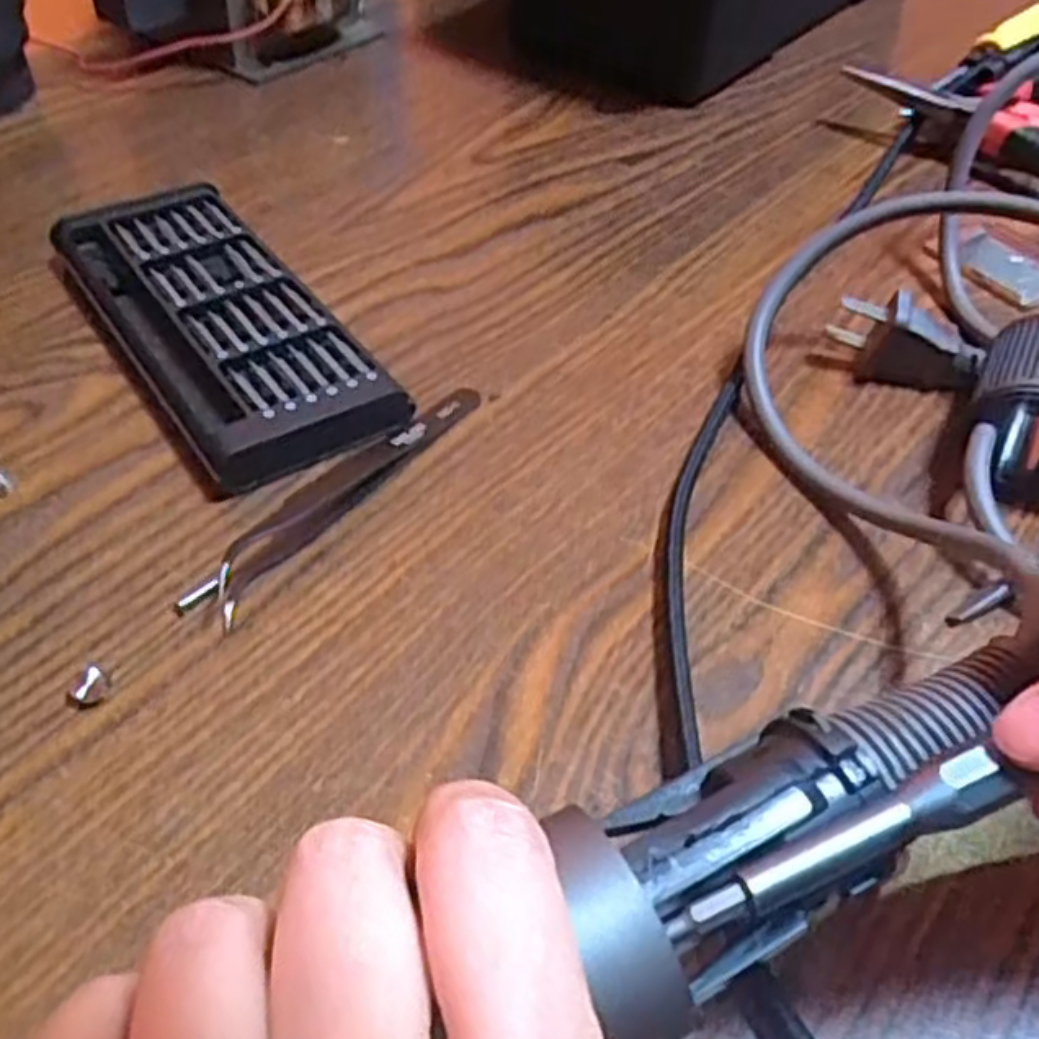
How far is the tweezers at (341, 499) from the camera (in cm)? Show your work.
Edge pixels: (222, 615), (473, 388)
Physical size parallel to the image plane ≈ 10.0 cm
Apparent size = √((473 − 222)² + (615 − 388)²) = 338 px
Focal length ≈ 1010 px
Depth = focal length × physical size ÷ apparent size = 1010 × 10.0 ÷ 338 = 29.9 cm
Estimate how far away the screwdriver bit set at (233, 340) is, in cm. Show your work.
Edge pixels: (144, 196), (322, 460)
Physical size parallel to the image plane ≈ 10.8 cm
Apparent size = √((322 − 144)² + (460 − 196)²) = 318 px
Depth = focal length × physical size ÷ apparent size = 1010 × 10.8 ÷ 318 = 34.3 cm
